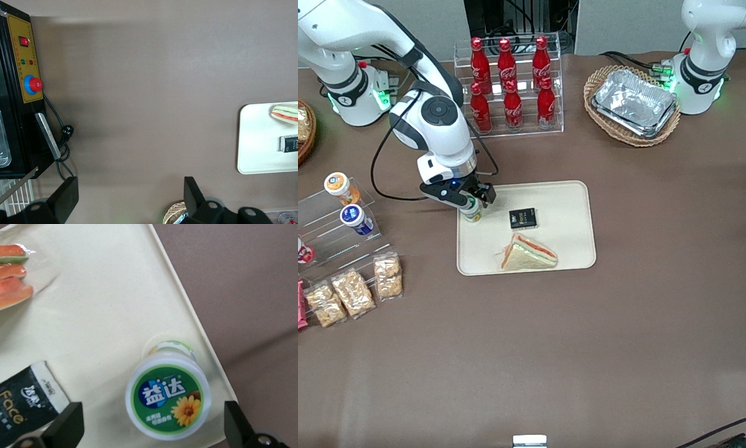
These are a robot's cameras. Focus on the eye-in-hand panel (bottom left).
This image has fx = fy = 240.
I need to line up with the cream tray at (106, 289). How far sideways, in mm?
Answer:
Looks like 52 millimetres left.
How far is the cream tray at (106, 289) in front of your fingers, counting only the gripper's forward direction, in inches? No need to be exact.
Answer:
3 inches along the approach axis.
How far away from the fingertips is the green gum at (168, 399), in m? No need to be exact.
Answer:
0.01 metres.
